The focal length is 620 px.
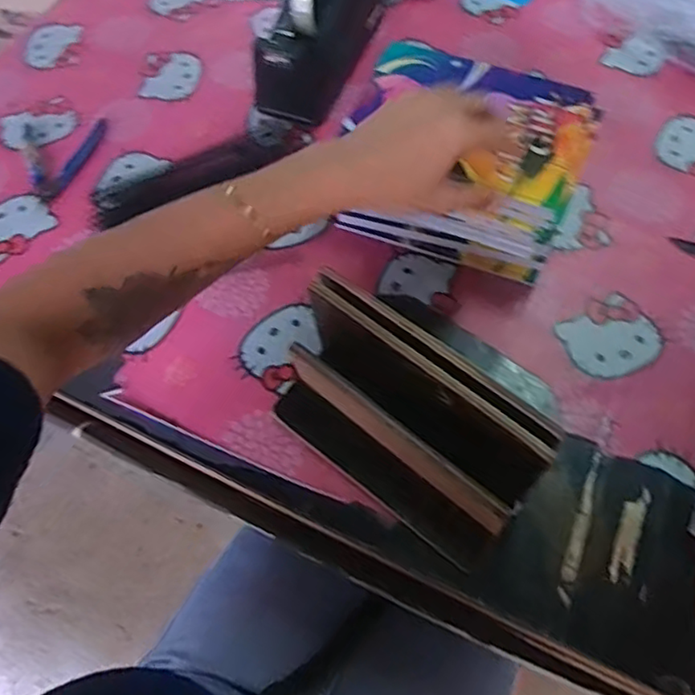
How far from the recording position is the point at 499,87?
544 millimetres

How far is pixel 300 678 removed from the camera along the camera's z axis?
0.57 m

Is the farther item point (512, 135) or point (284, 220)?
point (512, 135)

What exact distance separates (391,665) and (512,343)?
32.6 centimetres

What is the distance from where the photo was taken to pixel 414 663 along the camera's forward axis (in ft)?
2.04

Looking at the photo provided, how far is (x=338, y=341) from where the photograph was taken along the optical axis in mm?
520

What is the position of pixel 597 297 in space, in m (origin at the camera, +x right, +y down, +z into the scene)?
(0.225, -0.046, 0.545)

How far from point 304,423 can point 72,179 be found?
36.3 cm

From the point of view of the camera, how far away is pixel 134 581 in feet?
4.42

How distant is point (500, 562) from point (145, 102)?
595mm

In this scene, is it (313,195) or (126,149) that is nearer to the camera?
(313,195)

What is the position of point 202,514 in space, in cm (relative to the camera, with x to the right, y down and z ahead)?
(-30.5, 34.6, 137.7)

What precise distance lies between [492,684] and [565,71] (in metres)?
0.65

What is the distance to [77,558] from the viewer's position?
136.8 centimetres

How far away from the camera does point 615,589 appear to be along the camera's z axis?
17.82 inches

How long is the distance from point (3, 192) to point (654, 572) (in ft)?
2.25

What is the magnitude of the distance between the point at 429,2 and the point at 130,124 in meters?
0.39

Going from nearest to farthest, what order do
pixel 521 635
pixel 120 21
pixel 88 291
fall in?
1. pixel 88 291
2. pixel 521 635
3. pixel 120 21

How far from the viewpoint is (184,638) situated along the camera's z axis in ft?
2.08

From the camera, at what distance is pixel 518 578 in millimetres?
465

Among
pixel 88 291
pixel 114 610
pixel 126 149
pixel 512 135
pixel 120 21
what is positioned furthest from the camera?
pixel 114 610

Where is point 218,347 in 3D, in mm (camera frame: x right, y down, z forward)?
(-111, -3, 550)
